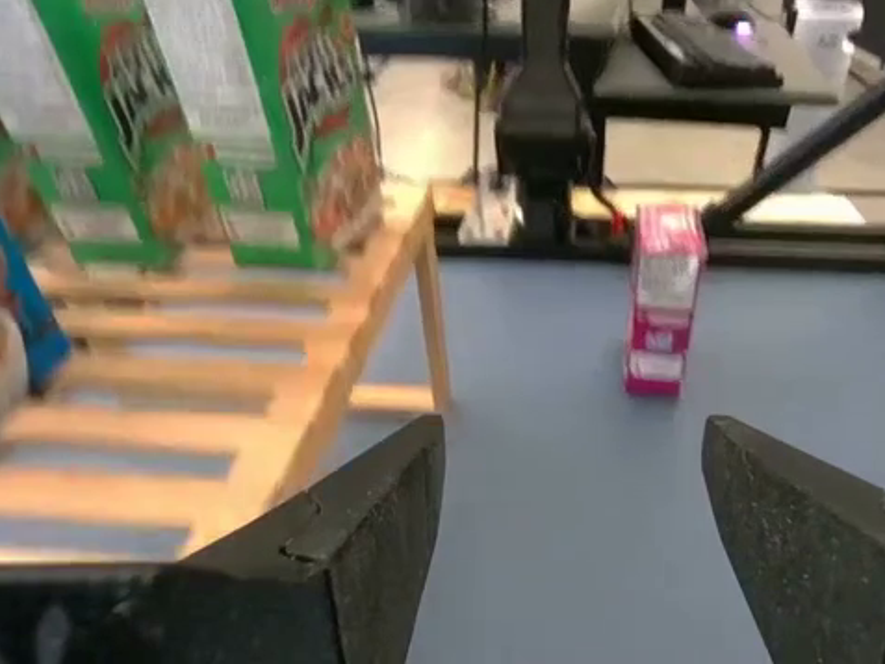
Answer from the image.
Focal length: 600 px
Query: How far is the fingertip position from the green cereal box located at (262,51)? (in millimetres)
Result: 183 millimetres
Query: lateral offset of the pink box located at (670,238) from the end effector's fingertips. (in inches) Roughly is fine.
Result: Right by 3 inches
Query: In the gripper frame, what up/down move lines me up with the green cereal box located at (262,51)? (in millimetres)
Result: Up by 78 millimetres
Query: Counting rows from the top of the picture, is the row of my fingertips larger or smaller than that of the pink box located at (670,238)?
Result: Larger
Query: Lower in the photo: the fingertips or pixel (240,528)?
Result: Pixel (240,528)
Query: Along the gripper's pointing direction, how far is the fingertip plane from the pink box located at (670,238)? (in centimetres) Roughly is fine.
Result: 28 centimetres
